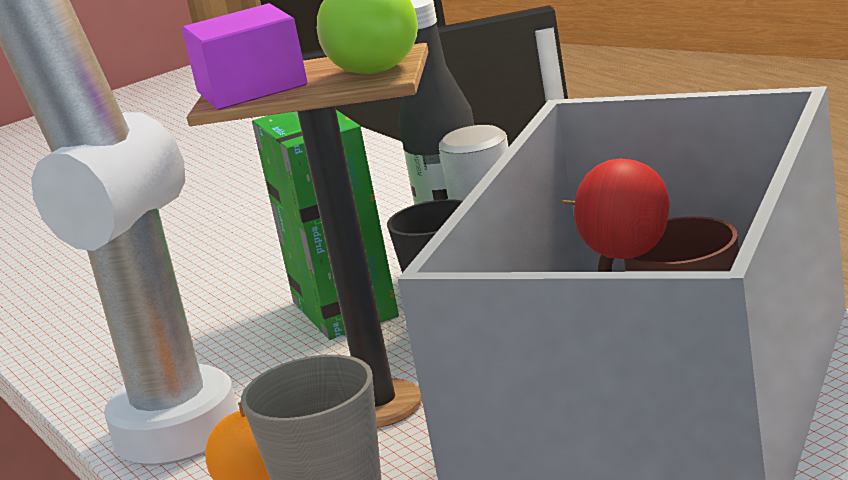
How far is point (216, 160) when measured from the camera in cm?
173.8

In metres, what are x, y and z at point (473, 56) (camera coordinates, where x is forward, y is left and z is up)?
(2.405, -0.073, 0.272)

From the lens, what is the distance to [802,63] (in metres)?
4.608

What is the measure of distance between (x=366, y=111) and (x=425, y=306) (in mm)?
1509

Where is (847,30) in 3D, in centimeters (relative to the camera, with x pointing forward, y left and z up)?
(452.7, -118.4, 58.5)

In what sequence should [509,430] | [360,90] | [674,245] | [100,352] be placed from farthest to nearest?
[100,352], [674,245], [360,90], [509,430]

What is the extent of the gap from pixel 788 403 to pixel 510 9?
441.3 cm

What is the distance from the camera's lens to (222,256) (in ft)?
4.853

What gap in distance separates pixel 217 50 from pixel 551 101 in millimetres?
276

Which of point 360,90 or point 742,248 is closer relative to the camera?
point 742,248

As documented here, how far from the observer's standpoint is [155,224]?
1102mm

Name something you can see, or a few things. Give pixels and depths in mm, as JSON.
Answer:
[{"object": "block", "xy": [245, 55], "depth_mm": 1026}]

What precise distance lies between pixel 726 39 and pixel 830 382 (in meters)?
3.836

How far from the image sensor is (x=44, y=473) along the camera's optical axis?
84.88 inches

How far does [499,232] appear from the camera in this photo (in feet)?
3.488

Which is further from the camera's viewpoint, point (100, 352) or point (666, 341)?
point (100, 352)

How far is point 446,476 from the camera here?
98.1 centimetres

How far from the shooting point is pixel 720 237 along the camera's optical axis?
1.123m
